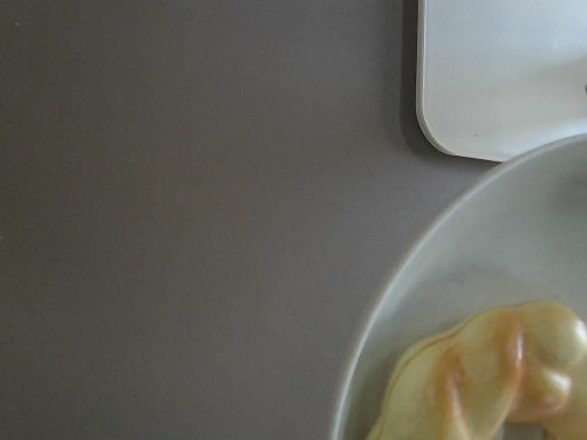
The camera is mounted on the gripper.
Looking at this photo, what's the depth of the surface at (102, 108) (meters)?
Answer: 0.307 m
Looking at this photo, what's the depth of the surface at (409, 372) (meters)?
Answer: 0.164 m
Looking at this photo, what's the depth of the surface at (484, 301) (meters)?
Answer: 0.195 m
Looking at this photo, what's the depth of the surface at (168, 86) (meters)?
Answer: 0.324 m
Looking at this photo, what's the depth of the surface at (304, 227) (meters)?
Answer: 0.359 m
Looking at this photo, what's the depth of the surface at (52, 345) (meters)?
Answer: 0.293 m
